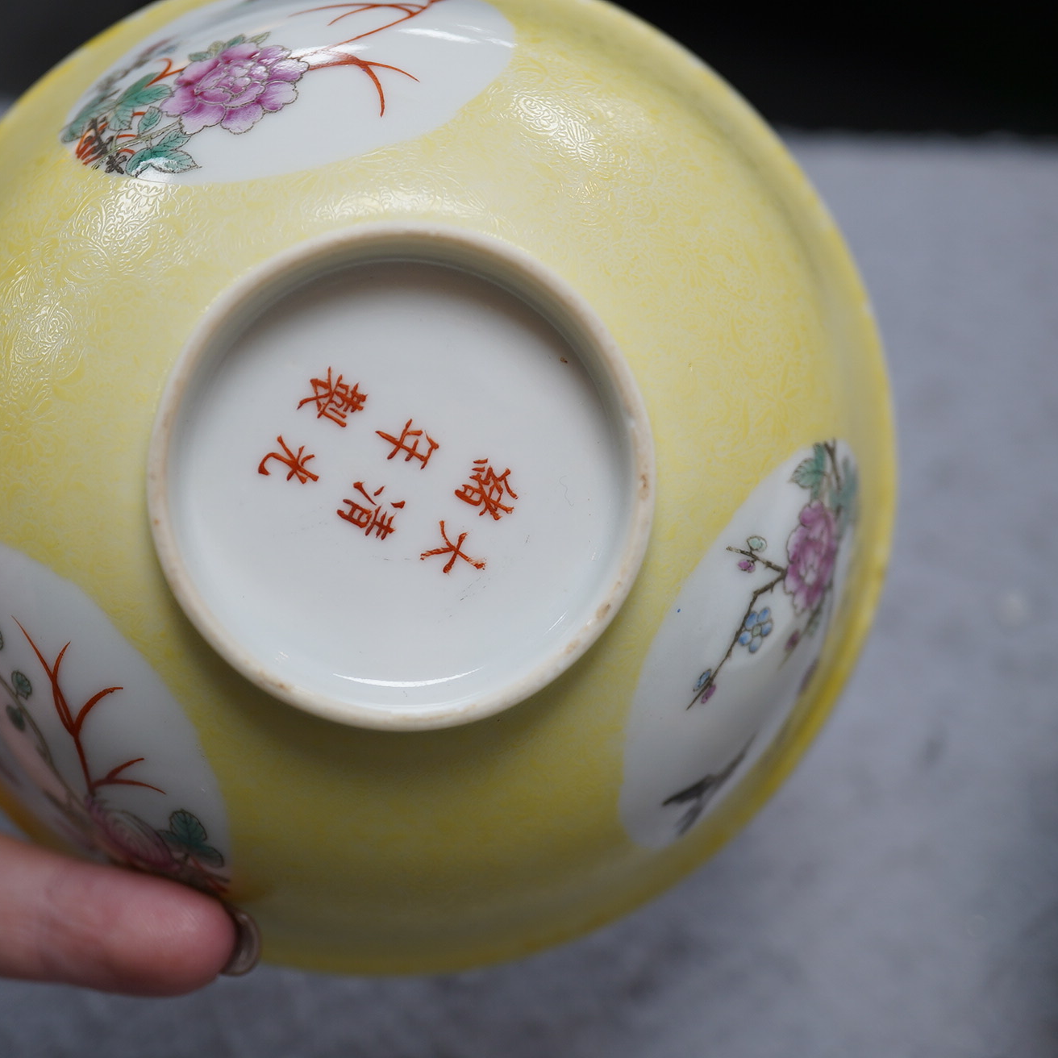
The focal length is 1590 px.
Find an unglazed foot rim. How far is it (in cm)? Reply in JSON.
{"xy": [401, 476], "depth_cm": 18.7}
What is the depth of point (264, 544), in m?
0.188
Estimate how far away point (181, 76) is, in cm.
20.3
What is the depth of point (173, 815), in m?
0.200
